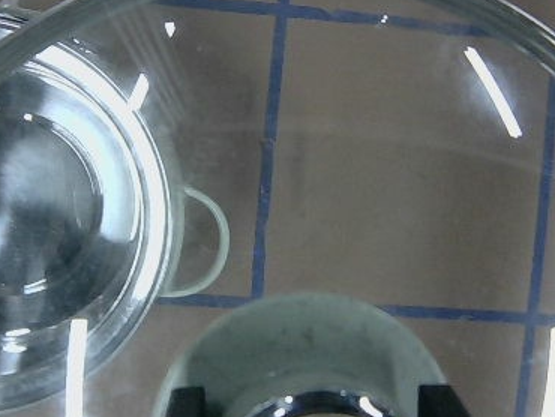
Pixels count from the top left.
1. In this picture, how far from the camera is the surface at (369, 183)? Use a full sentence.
From the viewpoint of this photo, the surface at (369, 183) is 571 mm away.
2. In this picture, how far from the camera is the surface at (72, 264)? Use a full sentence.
In camera coordinates, the surface at (72, 264) has a depth of 483 mm.
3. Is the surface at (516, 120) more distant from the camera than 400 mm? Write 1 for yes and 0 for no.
1
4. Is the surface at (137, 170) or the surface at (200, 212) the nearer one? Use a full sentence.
Measured from the camera, the closer of the surface at (137, 170) and the surface at (200, 212) is the surface at (137, 170).
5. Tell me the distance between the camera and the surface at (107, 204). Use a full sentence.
The estimated depth of the surface at (107, 204) from the camera is 484 mm.
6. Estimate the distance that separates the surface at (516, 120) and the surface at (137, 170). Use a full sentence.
Measured point to point, the surface at (516, 120) and the surface at (137, 170) are 323 mm apart.
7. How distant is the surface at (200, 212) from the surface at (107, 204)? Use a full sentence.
Taking depth into account, the surface at (107, 204) and the surface at (200, 212) are 93 mm apart.
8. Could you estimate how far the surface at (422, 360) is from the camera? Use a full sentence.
Along the camera's viewing axis, the surface at (422, 360) is 165 mm out.
